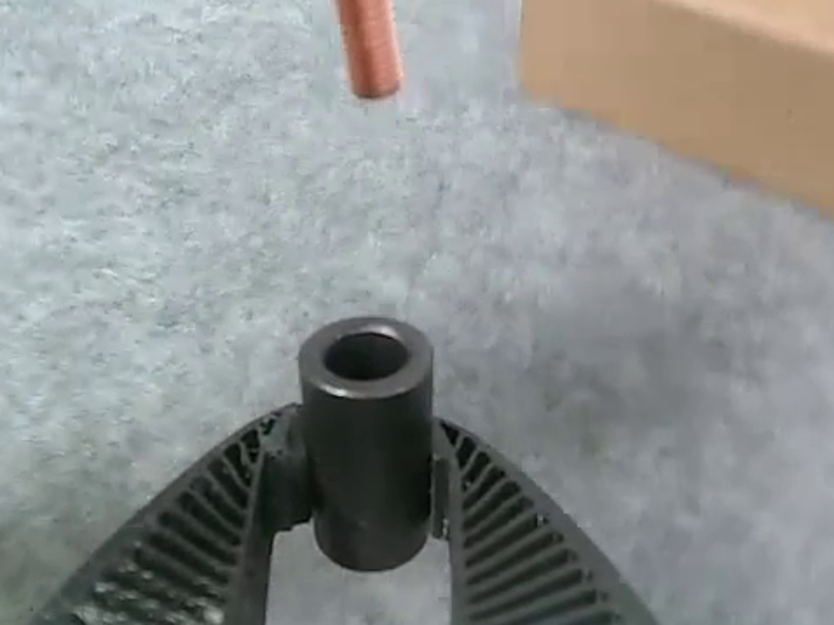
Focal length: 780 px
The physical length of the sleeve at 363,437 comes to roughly 4.2 centimeters.
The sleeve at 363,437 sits 11.2 centimeters from the camera.
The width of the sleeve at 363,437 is 1.9 centimeters.
